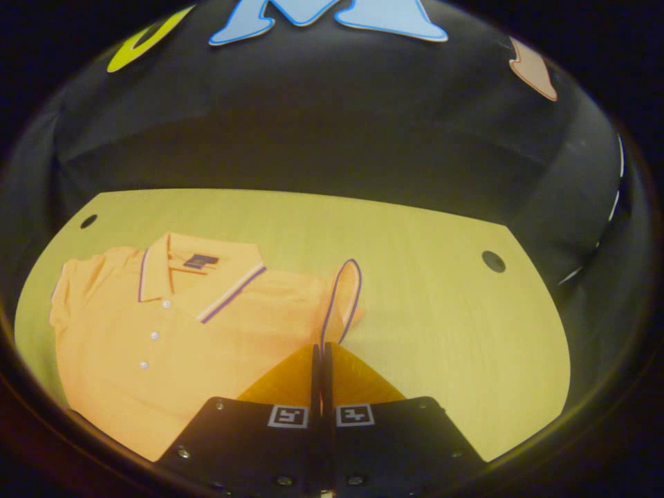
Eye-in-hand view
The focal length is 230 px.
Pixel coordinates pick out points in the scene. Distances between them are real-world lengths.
Please give distance of pixel <316, 142> from pixel <348, 111>. Round it.
Answer: 8 centimetres
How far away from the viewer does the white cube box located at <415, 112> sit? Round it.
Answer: not in view
Point to the table.
Answer: <431, 291>
If I'm looking through this camera, how far away is pixel <259, 223>? Round it.
Answer: 34 centimetres
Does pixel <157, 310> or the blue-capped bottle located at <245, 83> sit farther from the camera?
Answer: no blue-capped bottle in view
